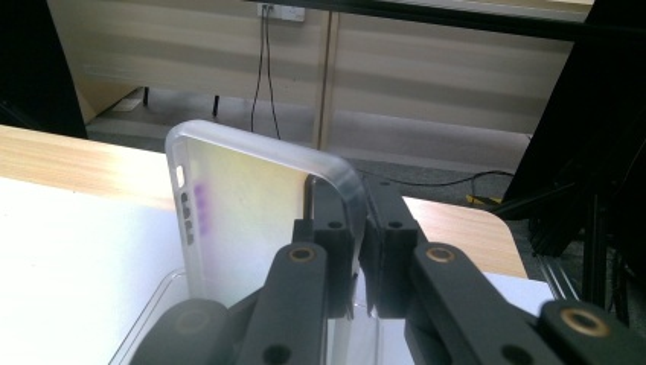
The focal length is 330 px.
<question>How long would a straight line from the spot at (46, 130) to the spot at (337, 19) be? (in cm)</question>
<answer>116.9 centimetres</answer>
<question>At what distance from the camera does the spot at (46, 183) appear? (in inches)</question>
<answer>13.1 inches</answer>
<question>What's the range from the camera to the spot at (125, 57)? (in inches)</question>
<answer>53.7 inches</answer>
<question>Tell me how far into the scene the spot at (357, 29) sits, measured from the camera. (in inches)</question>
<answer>47.8 inches</answer>
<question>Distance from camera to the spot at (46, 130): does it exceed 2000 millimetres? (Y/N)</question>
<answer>N</answer>
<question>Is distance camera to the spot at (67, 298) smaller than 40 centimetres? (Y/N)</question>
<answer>Y</answer>
